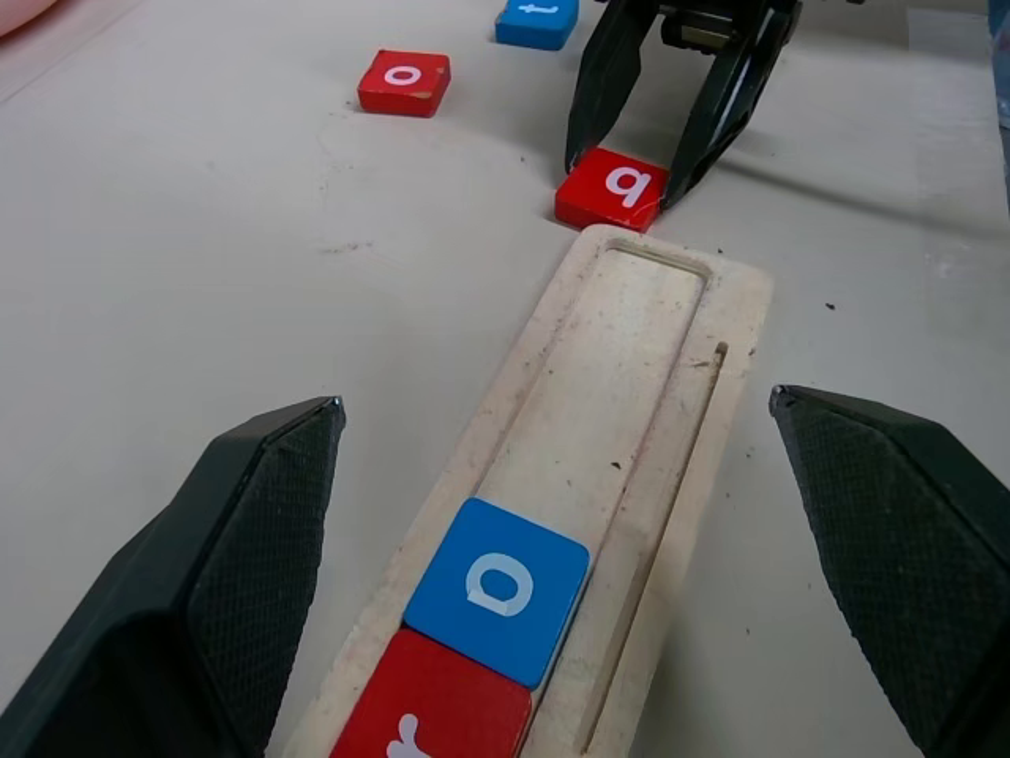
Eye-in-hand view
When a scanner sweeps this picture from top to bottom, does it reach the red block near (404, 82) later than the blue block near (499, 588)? no
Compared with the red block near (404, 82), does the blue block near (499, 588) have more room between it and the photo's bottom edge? no
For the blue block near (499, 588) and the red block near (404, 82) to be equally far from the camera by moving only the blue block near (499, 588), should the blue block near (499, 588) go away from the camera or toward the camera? away from the camera
